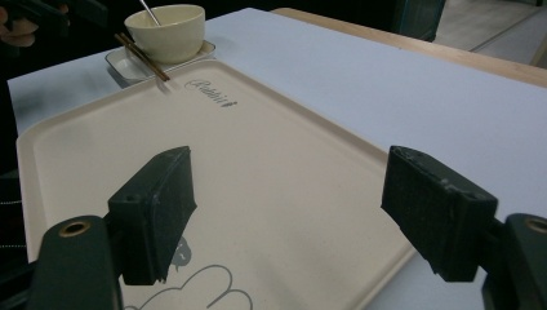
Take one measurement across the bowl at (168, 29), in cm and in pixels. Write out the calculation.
Physical span: about 10.5 cm
Edge pixels: (131, 37), (203, 32)
Span in pixels = sqrt((203 - 131)^2 + (37 - 32)^2) = 72 px
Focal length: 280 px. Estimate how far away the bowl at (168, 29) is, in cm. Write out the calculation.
Depth = focal length * physical span / span in pixels = 280 * 10.5 / 72 = 40.8 cm
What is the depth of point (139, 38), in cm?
40.6
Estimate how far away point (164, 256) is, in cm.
7.4
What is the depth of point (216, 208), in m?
0.229
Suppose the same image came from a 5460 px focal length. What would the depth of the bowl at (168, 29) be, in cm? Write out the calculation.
Depth = focal length * physical span / span in pixels = 5460 * 10.5 / 72 = 796.2 cm
